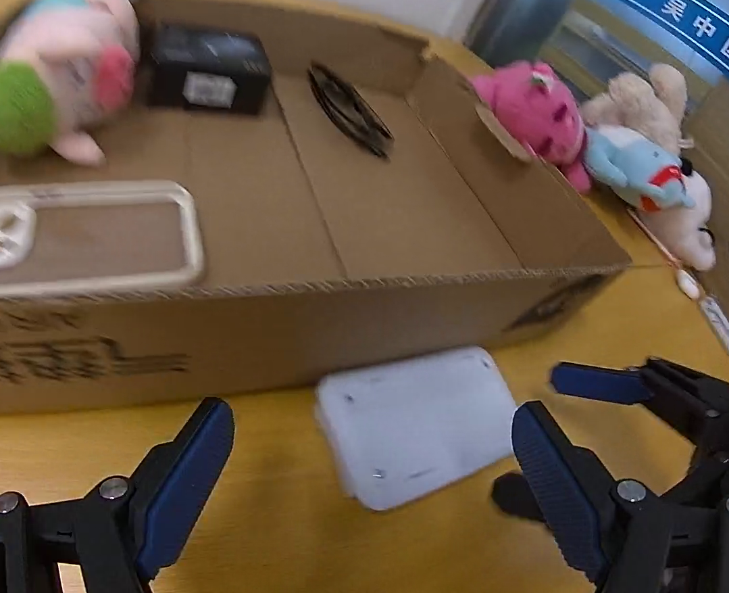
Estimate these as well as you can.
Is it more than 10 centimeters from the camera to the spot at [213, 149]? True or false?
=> True
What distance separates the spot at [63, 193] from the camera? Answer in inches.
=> Somewhere near 7.5 inches.
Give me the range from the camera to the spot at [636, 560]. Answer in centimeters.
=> Around 5.0 centimeters.
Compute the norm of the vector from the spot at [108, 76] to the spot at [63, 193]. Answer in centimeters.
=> It's about 7.6 centimeters.
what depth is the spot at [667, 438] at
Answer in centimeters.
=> Around 28.1 centimeters.
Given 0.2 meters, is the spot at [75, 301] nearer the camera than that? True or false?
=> True
